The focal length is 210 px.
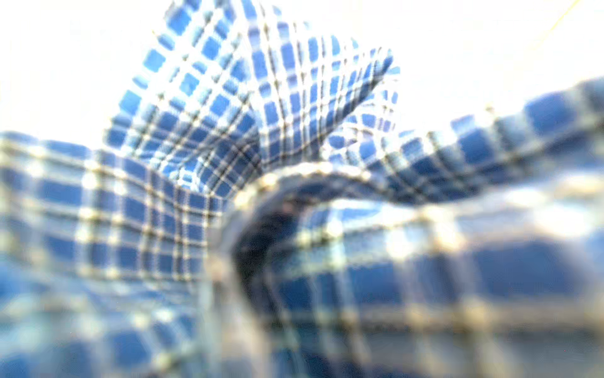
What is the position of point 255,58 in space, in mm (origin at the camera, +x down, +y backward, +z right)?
(-38, -68, -11)

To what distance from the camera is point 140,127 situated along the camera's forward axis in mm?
70

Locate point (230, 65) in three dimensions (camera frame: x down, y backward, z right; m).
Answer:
(-0.036, -0.069, -0.019)

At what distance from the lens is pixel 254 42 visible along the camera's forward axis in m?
0.067

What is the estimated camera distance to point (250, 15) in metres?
0.065

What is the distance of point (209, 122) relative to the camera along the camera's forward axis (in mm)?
73

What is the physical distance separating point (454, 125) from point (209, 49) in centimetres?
7.3

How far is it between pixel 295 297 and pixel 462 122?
5.6cm

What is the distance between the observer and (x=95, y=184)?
0.183 ft

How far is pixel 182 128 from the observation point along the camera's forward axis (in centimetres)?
7.2

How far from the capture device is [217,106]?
0.235 ft

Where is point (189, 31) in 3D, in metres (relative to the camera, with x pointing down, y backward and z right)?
(-0.045, -0.066, -0.031)

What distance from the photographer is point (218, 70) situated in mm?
69

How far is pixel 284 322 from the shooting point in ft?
0.170
